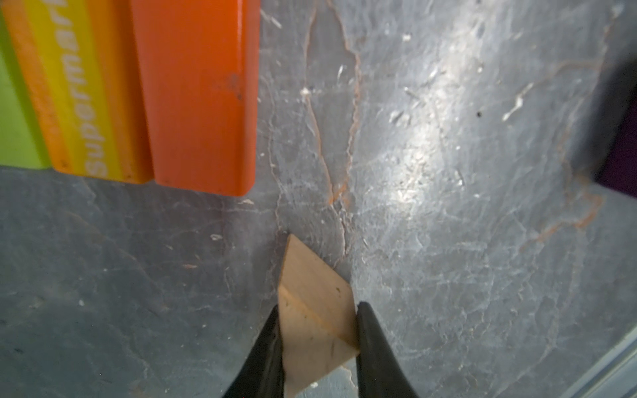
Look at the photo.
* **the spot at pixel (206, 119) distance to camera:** 2.6 inches
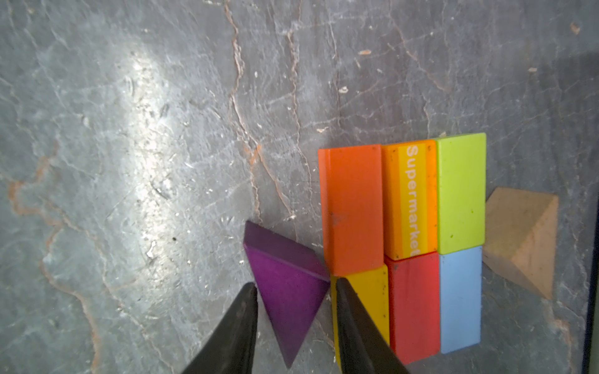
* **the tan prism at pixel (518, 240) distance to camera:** 4.3 inches
